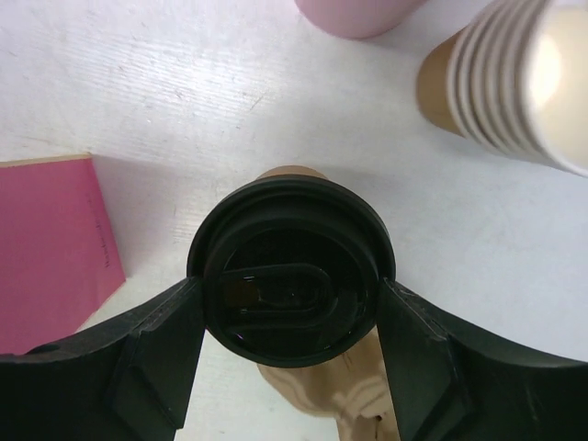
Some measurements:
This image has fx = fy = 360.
point [392, 179] z-depth (inches) = 12.1
point [403, 295] vs point [179, 83] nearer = point [403, 295]
foreground pick, point [166, 412] vs point [564, 247] = point [166, 412]
